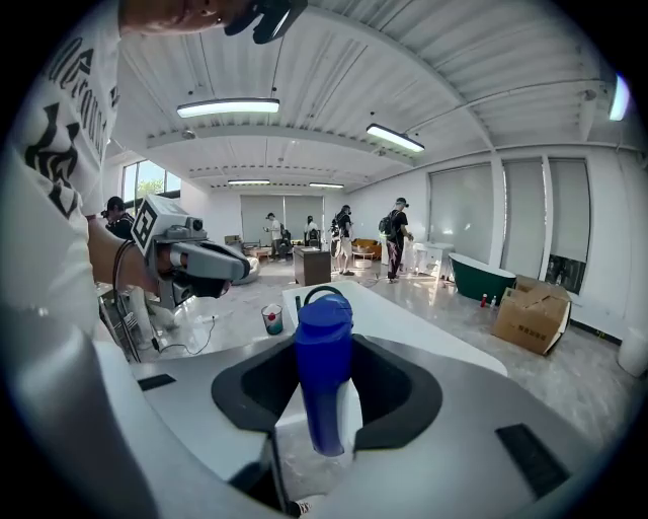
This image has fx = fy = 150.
I want to know how far the spot at pixel (439, 312) is from the camera. In m, please. A rough figure will do. Tell me briefly.

About 1.9 m.

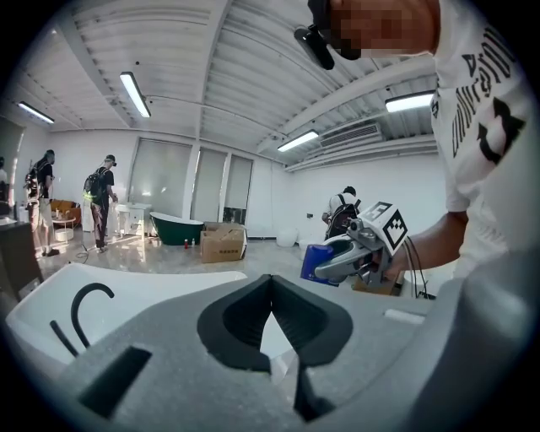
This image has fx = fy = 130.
I want to know how far the spot at pixel (368, 206) is from the camera. In m, please. A rough figure will do. Tell me briefly.

About 2.4 m.

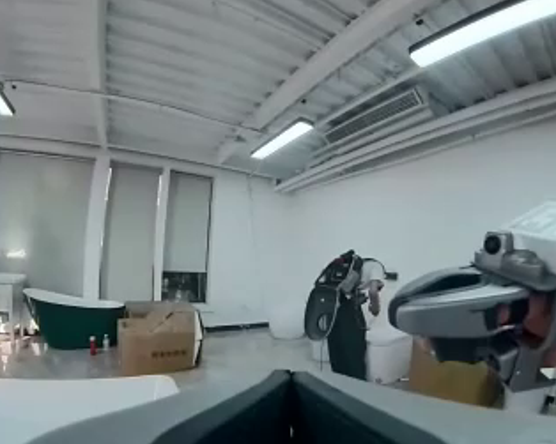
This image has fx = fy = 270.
I want to know how far the white bathtub at pixel (59, 398) is from the camera. In m, please. A rough figure will do. Tell me briefly.

About 0.9 m.

